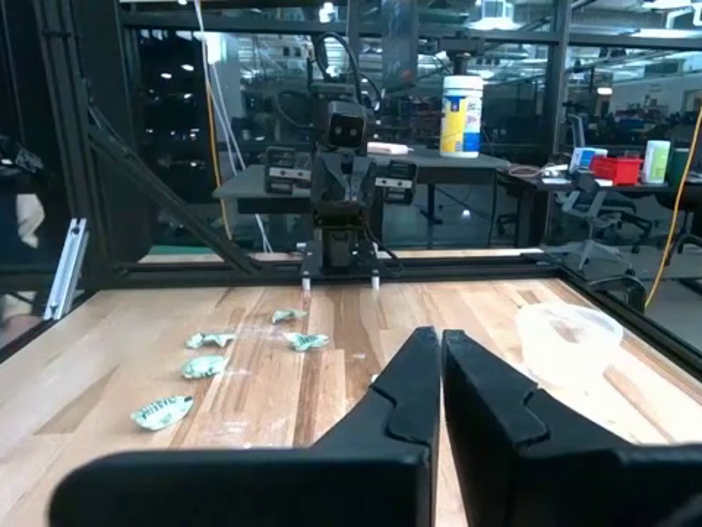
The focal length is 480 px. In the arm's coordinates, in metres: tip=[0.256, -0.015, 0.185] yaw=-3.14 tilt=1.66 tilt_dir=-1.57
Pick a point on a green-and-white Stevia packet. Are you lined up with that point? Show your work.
Green-and-white Stevia packet: at (163, 412)
Spot straight below the gripper: below the picture
Error right in the picture ~ -0.222 m
Error up in the picture ~ 0.270 m
Picture right, in the arm's axes = (cos(yaw), sin(yaw)) = (cos(-3.14), sin(-3.14)) = (-1.000, -0.002)
Picture up, in the arm's axes = (-sin(yaw), cos(yaw)) = (0.002, -1.000)
Move = error right * picture right + error up * picture up = -0.222 * (-1.000, -0.002) + 0.270 * (0.002, -1.000) = (0.223, -0.270) m
New position = tip + move = (0.256, -0.015) + (0.223, -0.270) = (0.479, -0.285) m
Distance to move = sqrt(0.223**2 + (-0.270)**2) = 0.350 m
Lined up (within 0.02 m)? 0.350 >= 0.02, so no
